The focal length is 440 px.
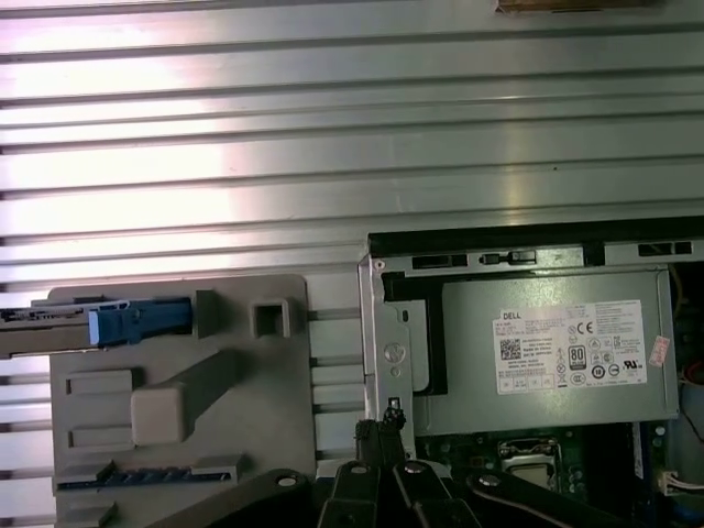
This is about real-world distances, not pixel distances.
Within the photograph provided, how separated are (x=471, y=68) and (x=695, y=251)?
0.811 feet

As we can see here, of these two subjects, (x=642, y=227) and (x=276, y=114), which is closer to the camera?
(x=642, y=227)

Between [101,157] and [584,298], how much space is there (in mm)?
386

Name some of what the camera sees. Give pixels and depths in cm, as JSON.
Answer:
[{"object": "power supply", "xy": [550, 352], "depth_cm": 21.8}, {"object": "holder", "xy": [276, 441], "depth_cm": 36.5}]

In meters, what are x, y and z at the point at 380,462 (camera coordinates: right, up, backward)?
(0.009, -0.061, -0.137)

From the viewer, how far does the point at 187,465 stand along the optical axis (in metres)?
0.359

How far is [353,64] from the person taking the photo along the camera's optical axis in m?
0.379

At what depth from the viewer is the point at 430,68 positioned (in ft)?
1.249

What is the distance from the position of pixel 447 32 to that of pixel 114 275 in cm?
35.9

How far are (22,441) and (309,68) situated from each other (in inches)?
15.88

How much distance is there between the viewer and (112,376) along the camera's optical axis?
353mm

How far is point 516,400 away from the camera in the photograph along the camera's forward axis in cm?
21.8

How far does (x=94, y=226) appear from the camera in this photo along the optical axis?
0.374 metres

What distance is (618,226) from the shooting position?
20.8 centimetres

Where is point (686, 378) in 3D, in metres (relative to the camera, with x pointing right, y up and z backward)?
(0.266, -0.086, -0.341)

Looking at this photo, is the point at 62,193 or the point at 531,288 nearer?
the point at 531,288

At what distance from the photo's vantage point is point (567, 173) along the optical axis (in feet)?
1.252

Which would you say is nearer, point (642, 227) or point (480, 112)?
point (642, 227)
